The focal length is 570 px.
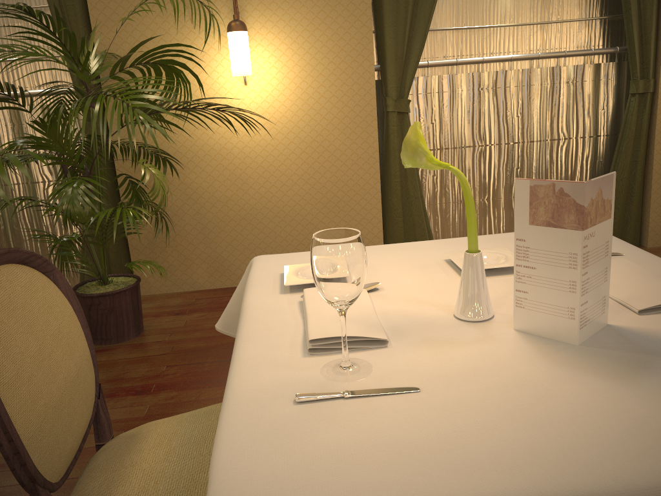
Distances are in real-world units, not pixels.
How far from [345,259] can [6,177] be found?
1895mm

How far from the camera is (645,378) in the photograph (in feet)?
2.74

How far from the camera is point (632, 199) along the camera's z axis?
3888mm

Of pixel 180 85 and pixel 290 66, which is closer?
pixel 180 85

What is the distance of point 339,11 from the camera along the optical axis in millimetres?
3423

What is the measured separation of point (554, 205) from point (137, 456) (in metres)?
0.95

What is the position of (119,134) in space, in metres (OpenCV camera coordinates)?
(-0.87, -0.47, 2.34)

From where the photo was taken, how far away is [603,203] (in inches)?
37.0

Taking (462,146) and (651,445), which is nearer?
(651,445)

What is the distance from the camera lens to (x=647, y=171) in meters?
3.90

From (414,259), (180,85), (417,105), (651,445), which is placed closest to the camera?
(651,445)

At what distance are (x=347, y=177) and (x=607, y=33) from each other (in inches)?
78.3

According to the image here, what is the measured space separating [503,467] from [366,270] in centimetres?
34

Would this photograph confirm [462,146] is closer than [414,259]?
No

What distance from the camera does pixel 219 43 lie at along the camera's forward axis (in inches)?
134

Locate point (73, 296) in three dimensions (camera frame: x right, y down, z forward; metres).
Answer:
(-0.57, 0.11, 1.28)

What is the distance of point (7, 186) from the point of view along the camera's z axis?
3.70 meters

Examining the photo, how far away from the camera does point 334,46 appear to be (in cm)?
347

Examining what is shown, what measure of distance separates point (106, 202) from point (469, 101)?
245cm

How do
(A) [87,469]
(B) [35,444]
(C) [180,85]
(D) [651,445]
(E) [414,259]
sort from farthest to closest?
(C) [180,85] → (E) [414,259] → (A) [87,469] → (B) [35,444] → (D) [651,445]

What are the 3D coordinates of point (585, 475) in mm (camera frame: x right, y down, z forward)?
(285, 255, 642)

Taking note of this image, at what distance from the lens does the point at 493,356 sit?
94 centimetres

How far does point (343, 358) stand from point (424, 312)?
28cm
